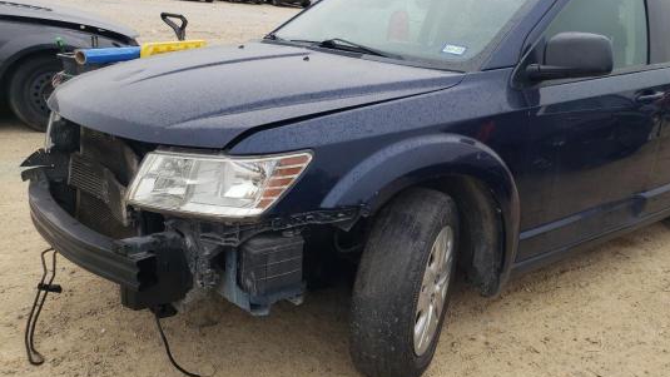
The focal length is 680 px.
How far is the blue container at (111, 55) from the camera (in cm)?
358.0
